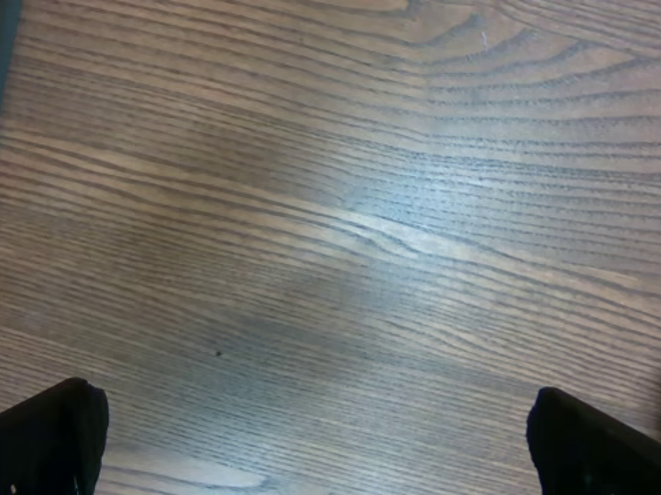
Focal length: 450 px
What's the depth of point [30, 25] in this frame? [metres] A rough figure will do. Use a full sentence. The distance between the lens and point [30, 25] is 0.24 metres.
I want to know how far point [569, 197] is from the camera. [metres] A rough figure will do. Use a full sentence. The camera's distance to point [569, 197] comes out to 0.26 metres.
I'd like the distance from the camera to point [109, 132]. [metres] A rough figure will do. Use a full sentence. The range from the camera to point [109, 132] is 0.25 metres.
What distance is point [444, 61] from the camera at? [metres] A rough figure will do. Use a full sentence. In this image, the depth of point [444, 61] is roughly 0.25 metres.
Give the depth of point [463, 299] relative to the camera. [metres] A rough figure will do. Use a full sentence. Seen from the camera, point [463, 299] lies at a depth of 0.26 metres.
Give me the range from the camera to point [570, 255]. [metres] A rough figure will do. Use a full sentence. Point [570, 255] has a depth from the camera of 0.26 metres.
